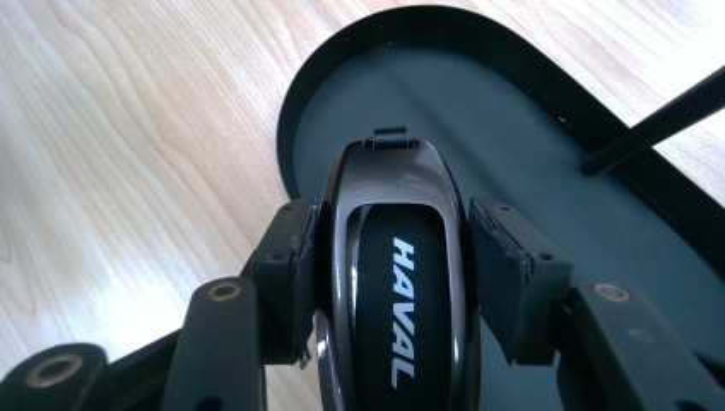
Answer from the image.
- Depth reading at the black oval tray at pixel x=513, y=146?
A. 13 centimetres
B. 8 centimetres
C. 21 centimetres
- C
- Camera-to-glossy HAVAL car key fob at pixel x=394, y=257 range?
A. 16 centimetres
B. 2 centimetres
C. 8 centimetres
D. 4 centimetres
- C
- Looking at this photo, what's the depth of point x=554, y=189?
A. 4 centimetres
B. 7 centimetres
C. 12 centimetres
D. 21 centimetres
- D
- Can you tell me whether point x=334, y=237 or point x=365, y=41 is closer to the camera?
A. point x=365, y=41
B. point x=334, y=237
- B
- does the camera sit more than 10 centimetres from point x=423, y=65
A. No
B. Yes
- B
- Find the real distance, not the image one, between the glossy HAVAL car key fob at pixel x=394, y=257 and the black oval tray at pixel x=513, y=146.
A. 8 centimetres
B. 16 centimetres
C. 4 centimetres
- B
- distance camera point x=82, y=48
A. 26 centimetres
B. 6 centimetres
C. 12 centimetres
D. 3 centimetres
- A
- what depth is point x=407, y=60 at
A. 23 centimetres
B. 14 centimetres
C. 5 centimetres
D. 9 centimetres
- A
